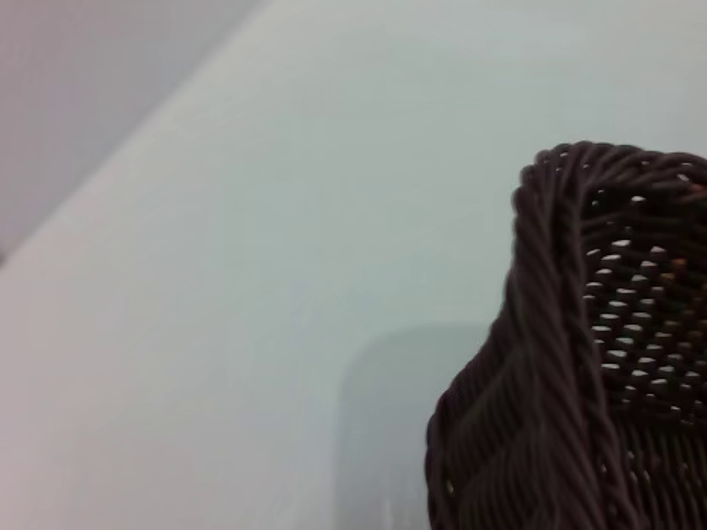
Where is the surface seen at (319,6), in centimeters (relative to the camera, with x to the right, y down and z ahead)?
(-2.1, -15.8, 56.3)

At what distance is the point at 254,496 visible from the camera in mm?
371

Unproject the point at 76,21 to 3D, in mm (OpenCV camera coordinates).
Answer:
(-129, -114, 435)

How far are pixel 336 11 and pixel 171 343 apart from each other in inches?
9.78

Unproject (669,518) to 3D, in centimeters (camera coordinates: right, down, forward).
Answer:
(11.5, 9.3, 33.6)

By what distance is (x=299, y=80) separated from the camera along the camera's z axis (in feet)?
1.715

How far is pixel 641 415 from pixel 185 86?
0.305 metres

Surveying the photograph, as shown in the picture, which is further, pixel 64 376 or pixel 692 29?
pixel 692 29

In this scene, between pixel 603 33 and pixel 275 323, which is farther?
pixel 603 33

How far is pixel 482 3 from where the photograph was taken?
0.560m

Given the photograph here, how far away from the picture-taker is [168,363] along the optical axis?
1.351 feet

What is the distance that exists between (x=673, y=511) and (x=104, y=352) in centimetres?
24.7

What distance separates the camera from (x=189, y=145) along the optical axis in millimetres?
495

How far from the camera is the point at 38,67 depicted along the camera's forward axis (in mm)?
427

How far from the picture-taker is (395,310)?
42.3 cm

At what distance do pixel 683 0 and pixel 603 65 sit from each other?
8.3 cm

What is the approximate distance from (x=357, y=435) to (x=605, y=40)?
0.957 feet

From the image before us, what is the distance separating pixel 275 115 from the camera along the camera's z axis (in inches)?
19.92

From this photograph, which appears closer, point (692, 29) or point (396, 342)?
point (396, 342)

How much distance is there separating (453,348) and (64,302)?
0.183 m

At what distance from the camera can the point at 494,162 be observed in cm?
47.8
